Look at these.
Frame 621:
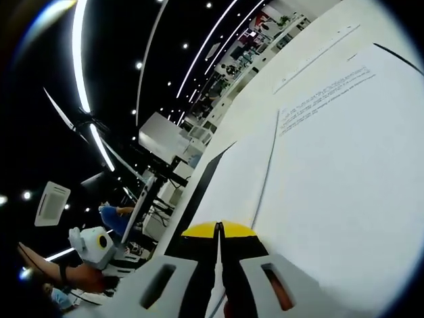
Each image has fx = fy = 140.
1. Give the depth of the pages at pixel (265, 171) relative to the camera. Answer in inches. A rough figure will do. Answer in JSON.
{"result_in": 6}
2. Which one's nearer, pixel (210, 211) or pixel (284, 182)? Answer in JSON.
{"result": "pixel (284, 182)"}
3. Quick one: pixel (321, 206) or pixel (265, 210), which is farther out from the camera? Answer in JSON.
{"result": "pixel (265, 210)"}
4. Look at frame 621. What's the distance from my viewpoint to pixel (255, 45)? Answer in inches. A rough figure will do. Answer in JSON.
{"result_in": 120}
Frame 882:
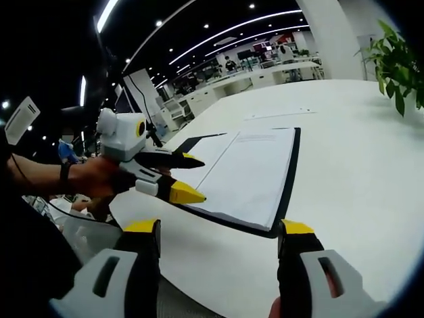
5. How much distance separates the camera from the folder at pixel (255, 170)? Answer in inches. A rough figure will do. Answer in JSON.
{"result_in": 11}
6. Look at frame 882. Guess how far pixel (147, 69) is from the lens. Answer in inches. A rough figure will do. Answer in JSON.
{"result_in": 165}
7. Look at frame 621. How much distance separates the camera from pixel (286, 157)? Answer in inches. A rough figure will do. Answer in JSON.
{"result_in": 5}
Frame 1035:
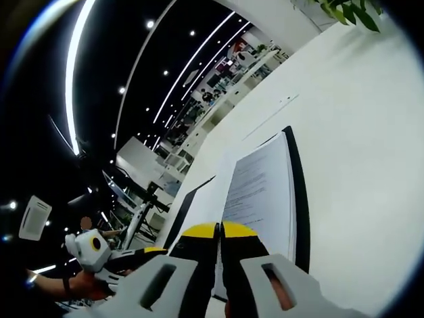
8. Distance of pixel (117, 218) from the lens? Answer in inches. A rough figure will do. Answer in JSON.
{"result_in": 47}
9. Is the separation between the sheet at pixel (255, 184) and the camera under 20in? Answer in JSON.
{"result": true}
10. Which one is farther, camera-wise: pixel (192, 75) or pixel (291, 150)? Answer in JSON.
{"result": "pixel (192, 75)"}
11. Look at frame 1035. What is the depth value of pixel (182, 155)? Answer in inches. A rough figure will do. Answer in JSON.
{"result_in": 136}
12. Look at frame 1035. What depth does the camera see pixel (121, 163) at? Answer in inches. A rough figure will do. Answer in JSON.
{"result_in": 165}
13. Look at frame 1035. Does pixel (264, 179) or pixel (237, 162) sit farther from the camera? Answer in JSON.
{"result": "pixel (237, 162)"}
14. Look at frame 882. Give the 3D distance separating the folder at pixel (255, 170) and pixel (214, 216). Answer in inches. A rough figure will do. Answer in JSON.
{"result_in": 5}
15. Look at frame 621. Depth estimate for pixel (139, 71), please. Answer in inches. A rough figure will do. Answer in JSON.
{"result_in": 103}
